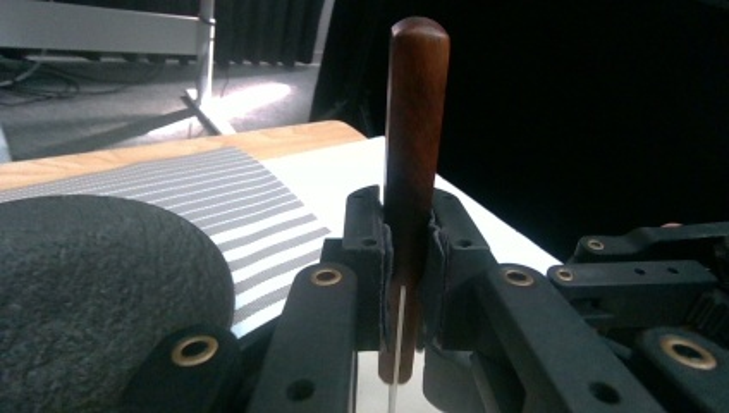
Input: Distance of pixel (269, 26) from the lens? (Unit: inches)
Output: It's about 88.9 in away.
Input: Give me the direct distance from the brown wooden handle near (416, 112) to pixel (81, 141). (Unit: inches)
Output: roughly 65.0 in
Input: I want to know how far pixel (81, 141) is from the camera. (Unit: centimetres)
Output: Estimated at 134.5 cm.
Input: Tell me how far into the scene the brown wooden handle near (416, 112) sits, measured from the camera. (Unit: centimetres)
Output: 8.2 cm.
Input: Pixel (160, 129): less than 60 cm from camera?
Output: No.
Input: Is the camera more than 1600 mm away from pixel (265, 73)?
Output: Yes.
